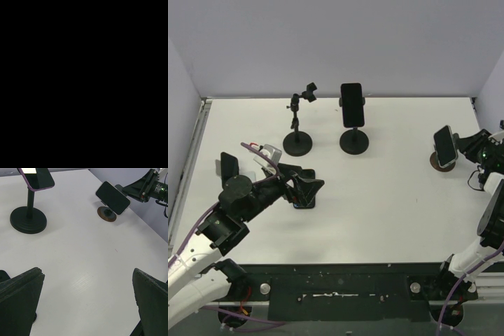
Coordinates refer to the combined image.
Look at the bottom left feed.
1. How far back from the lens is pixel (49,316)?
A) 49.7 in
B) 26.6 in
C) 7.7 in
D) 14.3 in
D) 14.3 in
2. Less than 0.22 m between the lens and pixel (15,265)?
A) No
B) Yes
A) No
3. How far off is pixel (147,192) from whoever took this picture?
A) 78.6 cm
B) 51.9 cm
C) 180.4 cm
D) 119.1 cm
B) 51.9 cm
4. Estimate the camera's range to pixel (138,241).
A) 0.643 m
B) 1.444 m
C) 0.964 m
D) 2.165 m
A) 0.643 m
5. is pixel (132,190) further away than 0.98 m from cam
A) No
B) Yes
A) No
